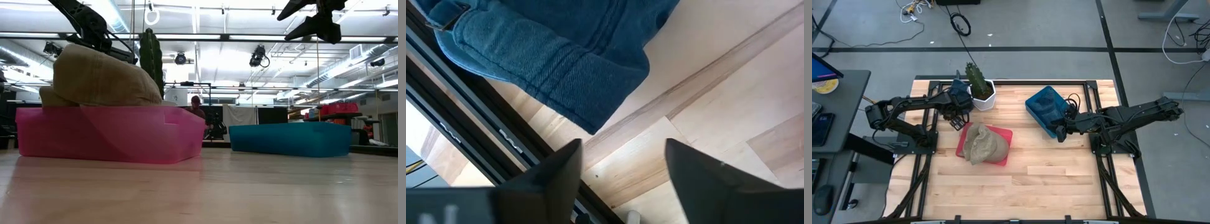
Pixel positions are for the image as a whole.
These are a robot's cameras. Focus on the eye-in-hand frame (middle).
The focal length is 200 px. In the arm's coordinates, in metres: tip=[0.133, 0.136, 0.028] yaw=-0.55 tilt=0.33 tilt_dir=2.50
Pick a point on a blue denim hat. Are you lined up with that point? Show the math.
Blue denim hat: at (549, 56)
Where the gripper would land: (641, 118)
Gap right in the picture ~ -0.036 m
Gap up in the picture ~ 0.049 m
Picture right, in the arm's axes = (cos(yaw), sin(yaw)) = (cos(-0.55), sin(-0.55)) = (0.853, -0.523)
Picture up, in the arm's axes = (-sin(yaw), cos(yaw)) = (0.523, 0.853)
Move = gap right * picture right + gap up * picture up = -0.036 * (0.853, -0.523) + 0.049 * (0.523, 0.853) = (-0.005, 0.061) m
Goal = tip + move = (0.133, 0.136) + (-0.005, 0.061) = (0.128, 0.197) m
Distance to move = sqrt((-0.005)**2 + 0.061**2) = 0.061 m
Lined up (within 0.02 m)? 0.061 >= 0.02, so no
